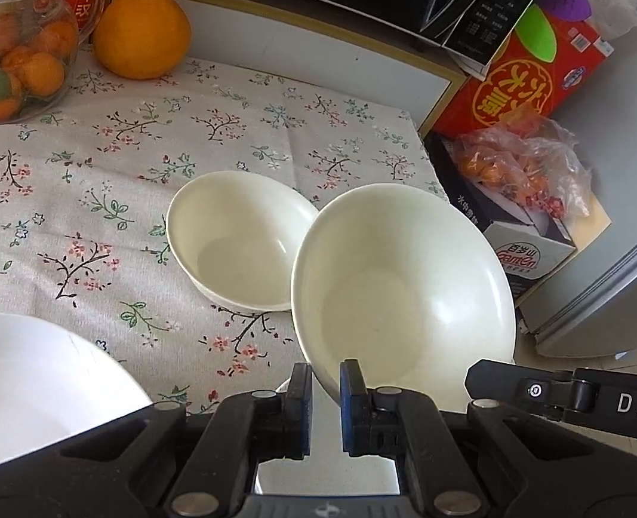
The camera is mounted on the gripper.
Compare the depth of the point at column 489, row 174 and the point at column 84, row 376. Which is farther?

The point at column 489, row 174 sits farther back.

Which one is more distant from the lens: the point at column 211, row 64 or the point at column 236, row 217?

It would be the point at column 211, row 64.

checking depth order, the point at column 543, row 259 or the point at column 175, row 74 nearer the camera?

That's the point at column 175, row 74.

